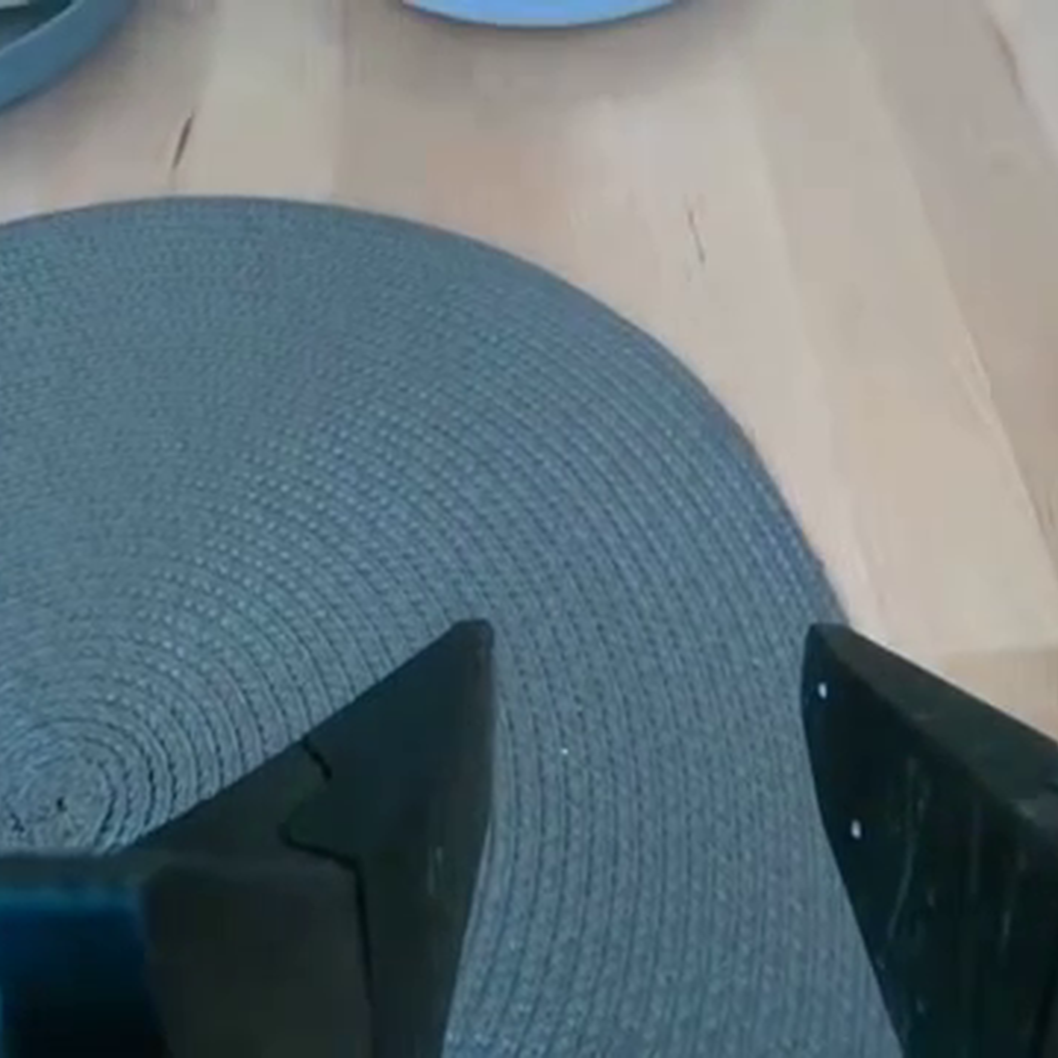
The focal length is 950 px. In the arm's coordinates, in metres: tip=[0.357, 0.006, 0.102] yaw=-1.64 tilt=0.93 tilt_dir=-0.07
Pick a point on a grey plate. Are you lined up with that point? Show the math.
Grey plate: at (1, 54)
Spot straight below the gripper: (625, 892)
Offset right in the picture ≈ -0.196 m
Offset up in the picture ≈ 0.252 m
Picture right, in the arm's axes = (cos(yaw), sin(yaw)) = (cos(-1.64), sin(-1.64)) = (-0.069, -0.998)
Picture up, in the arm's axes = (-sin(yaw), cos(yaw)) = (0.998, -0.069)
Move = offset right * picture right + offset up * picture up = -0.196 * (-0.069, -0.998) + 0.252 * (0.998, -0.069) = (0.265, 0.178) m
New position = tip + move = (0.357, 0.006) + (0.265, 0.178) = (0.622, 0.184) m
Length of the move = sqrt(0.265^2 + 0.178^2) = 0.319 m
Lined up (within 0.02 m)? 0.319 >= 0.02, so no
